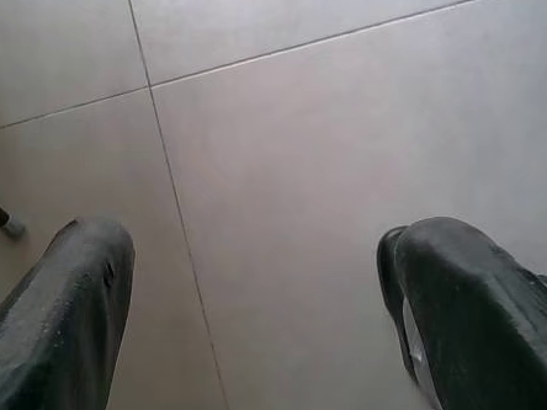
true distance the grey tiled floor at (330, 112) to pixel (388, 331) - 11.4 in
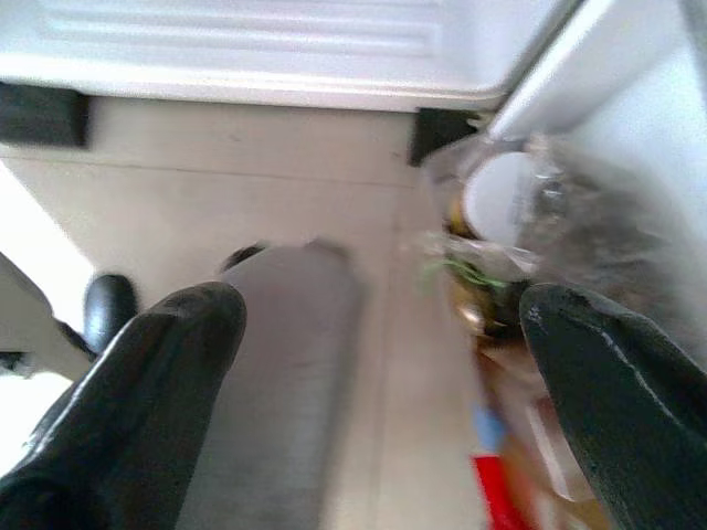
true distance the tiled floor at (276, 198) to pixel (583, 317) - 20.9 in
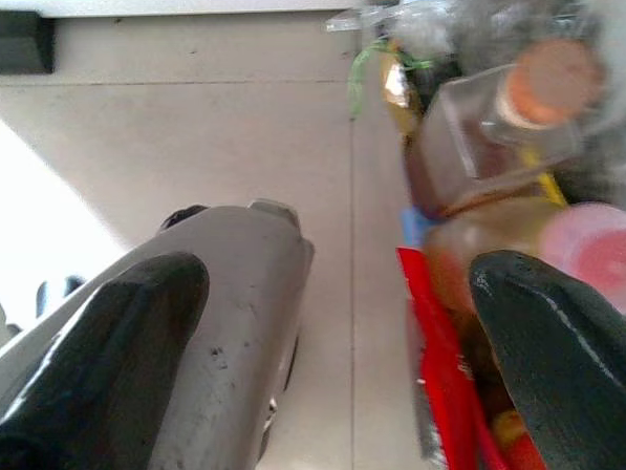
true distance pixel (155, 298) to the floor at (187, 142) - 20.6 in
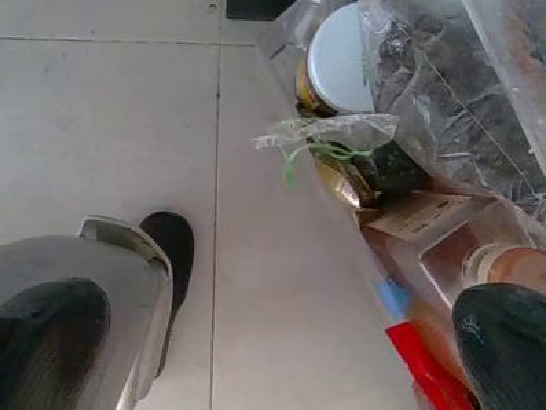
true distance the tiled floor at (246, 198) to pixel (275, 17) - 8.2 in
